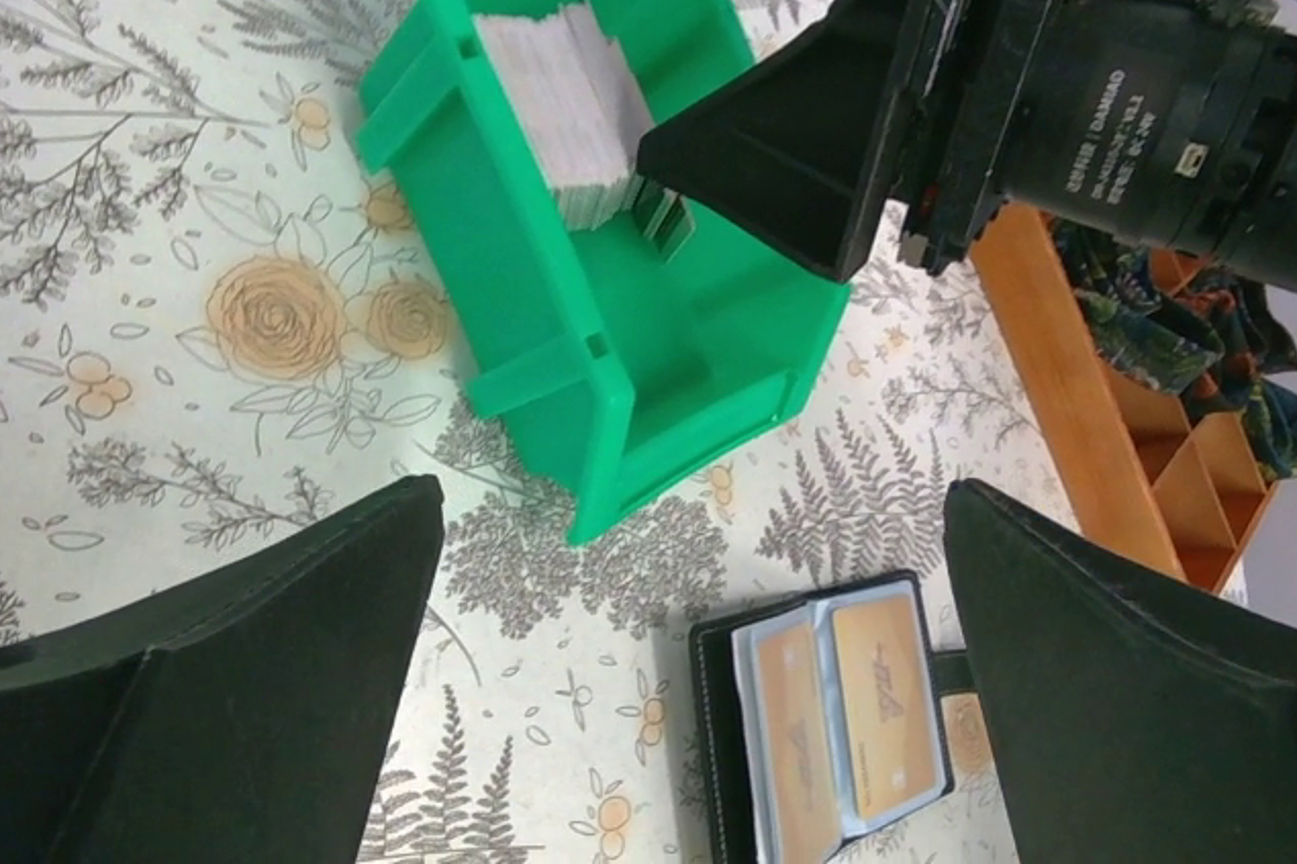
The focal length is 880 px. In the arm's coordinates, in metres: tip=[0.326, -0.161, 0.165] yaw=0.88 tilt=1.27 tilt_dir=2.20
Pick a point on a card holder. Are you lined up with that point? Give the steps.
Card holder: pixel (724, 752)
Spot straight below the gripper: (367, 567)
Error right in the image ≈ 0.126 m
Error up in the image ≈ -0.058 m
Image right, in the arm's axes = (cos(yaw), sin(yaw)) = (cos(0.88), sin(0.88)) = (0.637, 0.771)
Image up, in the arm's axes = (-sin(yaw), cos(yaw)) = (-0.771, 0.637)
Move = error right · image right + error up · image up = 0.126 · (0.637, 0.771) + (-0.058) · (-0.771, 0.637) = (0.125, 0.060) m
Goal = tip + move = (0.326, -0.161) + (0.125, 0.060) = (0.451, -0.101) m
Length of the move = √(0.125² + 0.060²) = 0.139 m
Lined up (within 0.02 m)? 0.139 ≥ 0.02, so no
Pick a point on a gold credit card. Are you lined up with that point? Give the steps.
Gold credit card: pixel (885, 689)
Spot straight below the gripper: (367, 567)
Error right in the image ≈ 0.225 m
Error up in the image ≈ -0.038 m
Image right, in the arm's axes = (cos(yaw), sin(yaw)) = (cos(0.88), sin(0.88)) = (0.637, 0.771)
Image up, in the arm's axes = (-sin(yaw), cos(yaw)) = (-0.771, 0.637)
Move = error right · image right + error up · image up = 0.225 · (0.637, 0.771) + (-0.038) · (-0.771, 0.637) = (0.173, 0.149) m
Goal = tip + move = (0.326, -0.161) + (0.173, 0.149) = (0.499, -0.012) m
Length of the move = √(0.173² + 0.149²) = 0.228 m
Lined up (within 0.02 m)? 0.228 ≥ 0.02, so no
